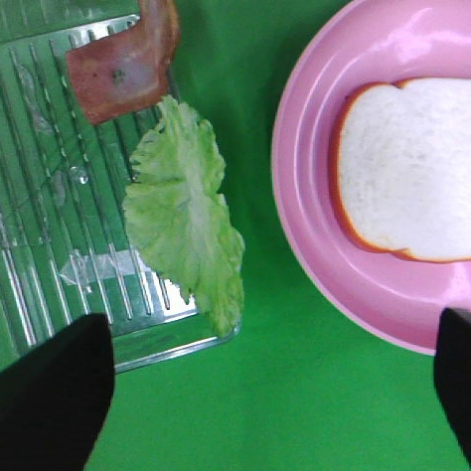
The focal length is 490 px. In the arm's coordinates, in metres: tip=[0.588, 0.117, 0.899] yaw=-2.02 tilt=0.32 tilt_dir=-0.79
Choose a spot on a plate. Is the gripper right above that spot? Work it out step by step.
Plate: at (391, 40)
Going straight down, the gripper lands at: (247, 281)
Error right in the image ≈ 0.086 m
Error up in the image ≈ 0.124 m
Image right, in the arm's axes = (cos(yaw), sin(yaw)) = (cos(-2.02), sin(-2.02)) = (-0.434, -0.901)
Image up, in the arm's axes = (-sin(yaw), cos(yaw)) = (0.901, -0.434)
Move = error right × image right + error up × image up = 0.086 × (-0.434, -0.901) + 0.124 × (0.901, -0.434) = (0.074, -0.131) m
New position = tip + move = (0.588, 0.117) + (0.074, -0.131) = (0.662, -0.014) m
Distance to move = √(0.074² + (-0.131)²) = 0.150 m
Lined up (within 0.02 m)? 0.150 ≥ 0.02, so no
